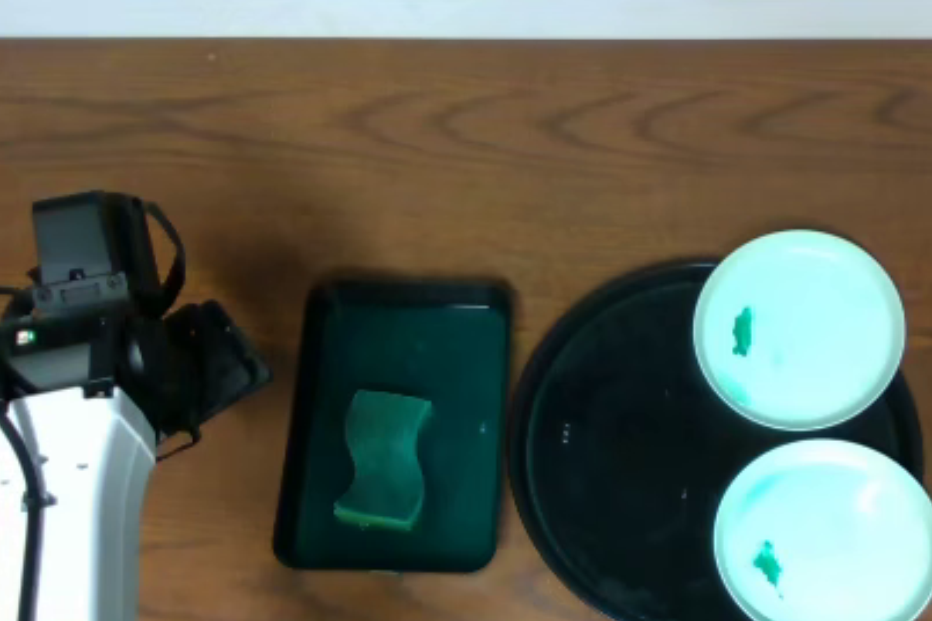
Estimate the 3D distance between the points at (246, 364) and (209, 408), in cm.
4.2
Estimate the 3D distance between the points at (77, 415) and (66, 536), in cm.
6.1
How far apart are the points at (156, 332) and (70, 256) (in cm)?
6.8
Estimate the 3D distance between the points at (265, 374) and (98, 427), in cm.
23.9
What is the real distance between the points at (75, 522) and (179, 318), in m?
0.263
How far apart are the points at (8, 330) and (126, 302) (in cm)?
5.6
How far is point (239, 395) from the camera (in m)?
0.703
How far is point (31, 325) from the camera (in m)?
0.517
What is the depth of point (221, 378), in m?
0.696
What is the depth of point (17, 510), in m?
0.462
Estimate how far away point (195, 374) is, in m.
0.670
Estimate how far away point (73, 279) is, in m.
0.567
